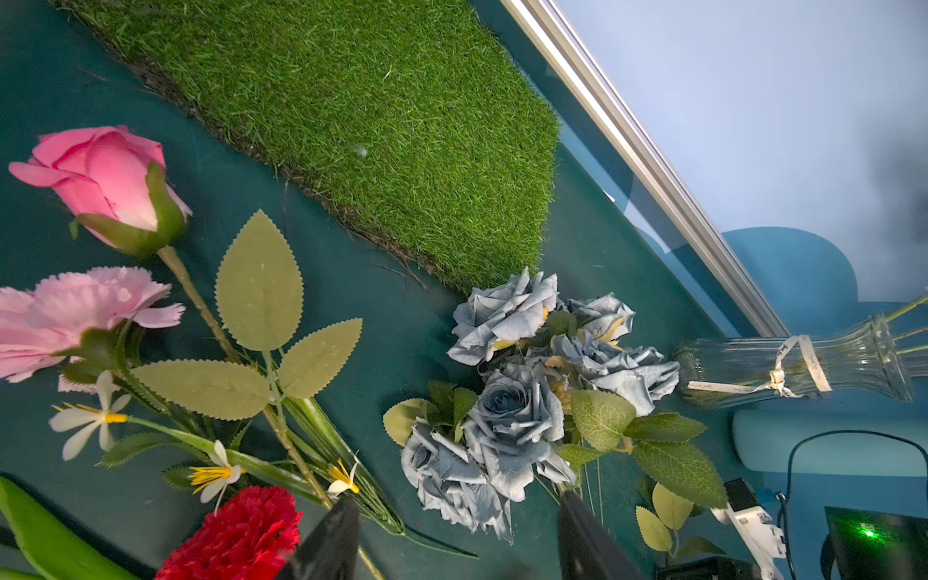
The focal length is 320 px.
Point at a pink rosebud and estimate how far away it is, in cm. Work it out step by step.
Location: (98, 164)
Opposite edges: (78, 221), (140, 137)
Apparent span = √((140 - 78)² + (221 - 137)²) = 104 px
Actual span ≈ 4.7 cm
Distance = focal length · actual span / apparent span = 320 · 4.7 / 104 = 14.5 cm
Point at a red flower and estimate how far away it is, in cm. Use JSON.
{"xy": [243, 544], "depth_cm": 14.7}
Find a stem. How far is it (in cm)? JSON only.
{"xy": [169, 256], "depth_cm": 17.3}
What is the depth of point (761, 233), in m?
0.495
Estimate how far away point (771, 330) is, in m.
0.555
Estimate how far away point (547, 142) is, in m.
0.406
